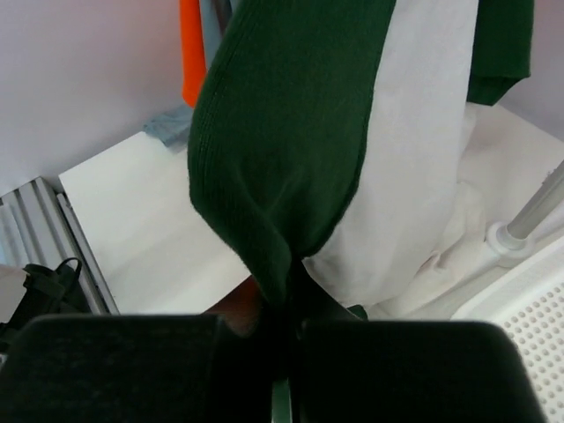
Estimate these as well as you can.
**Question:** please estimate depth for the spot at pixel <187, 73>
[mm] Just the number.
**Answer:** 377

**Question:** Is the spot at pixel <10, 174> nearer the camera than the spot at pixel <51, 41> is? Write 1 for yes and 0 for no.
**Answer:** 0

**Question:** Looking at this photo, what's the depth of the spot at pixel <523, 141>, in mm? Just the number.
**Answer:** 564

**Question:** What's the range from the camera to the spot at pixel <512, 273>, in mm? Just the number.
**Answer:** 357

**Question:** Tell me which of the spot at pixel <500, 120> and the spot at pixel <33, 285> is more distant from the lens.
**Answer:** spot at pixel <500, 120>

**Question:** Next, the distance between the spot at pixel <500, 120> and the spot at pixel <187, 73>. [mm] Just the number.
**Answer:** 528

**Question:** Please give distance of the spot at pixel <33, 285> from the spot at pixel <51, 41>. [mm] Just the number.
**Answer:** 361

